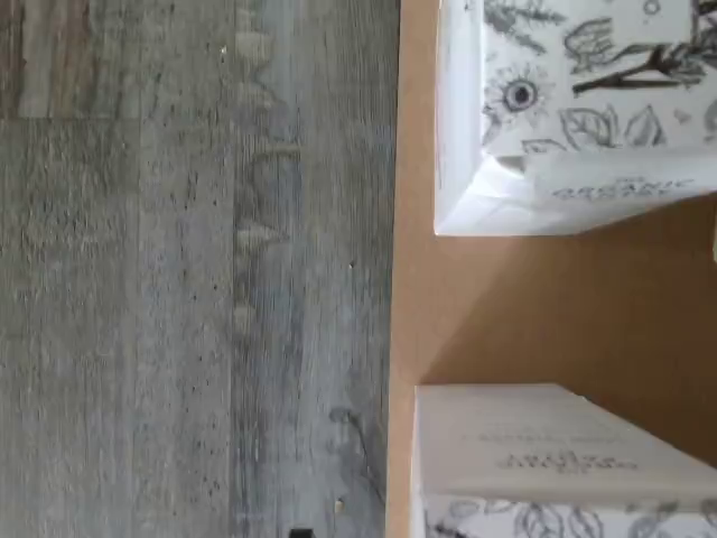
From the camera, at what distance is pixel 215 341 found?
389 millimetres

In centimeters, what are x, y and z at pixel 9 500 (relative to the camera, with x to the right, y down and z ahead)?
(-20.7, 12.6, 39.1)

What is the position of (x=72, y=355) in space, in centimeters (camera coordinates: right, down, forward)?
(-17.0, 4.3, 39.1)

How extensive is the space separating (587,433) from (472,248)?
141 millimetres

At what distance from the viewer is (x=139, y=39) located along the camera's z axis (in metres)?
0.394

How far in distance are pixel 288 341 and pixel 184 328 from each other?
6.0 centimetres

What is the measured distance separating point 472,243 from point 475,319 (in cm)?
3.6

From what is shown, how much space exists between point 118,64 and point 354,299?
0.633 feet

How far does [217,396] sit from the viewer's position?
0.389 m

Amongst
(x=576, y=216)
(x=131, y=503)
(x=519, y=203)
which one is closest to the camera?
(x=519, y=203)

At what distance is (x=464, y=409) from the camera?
9.25 inches

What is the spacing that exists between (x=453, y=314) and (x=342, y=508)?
0.475 feet

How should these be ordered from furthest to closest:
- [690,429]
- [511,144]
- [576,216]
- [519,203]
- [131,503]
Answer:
[131,503]
[690,429]
[576,216]
[519,203]
[511,144]

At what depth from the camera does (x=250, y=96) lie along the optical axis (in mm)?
392

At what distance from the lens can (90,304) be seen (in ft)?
1.283

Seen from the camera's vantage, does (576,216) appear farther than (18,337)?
No

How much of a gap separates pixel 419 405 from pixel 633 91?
151mm

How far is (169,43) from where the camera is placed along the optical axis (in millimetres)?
393

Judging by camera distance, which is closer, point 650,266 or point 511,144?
point 511,144

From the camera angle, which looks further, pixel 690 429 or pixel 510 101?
pixel 690 429

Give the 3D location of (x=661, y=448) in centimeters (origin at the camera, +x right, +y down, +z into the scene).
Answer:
(7.2, 4.1, 16.7)

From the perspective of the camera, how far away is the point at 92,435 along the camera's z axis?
1.278 feet

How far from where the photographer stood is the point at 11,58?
0.395m
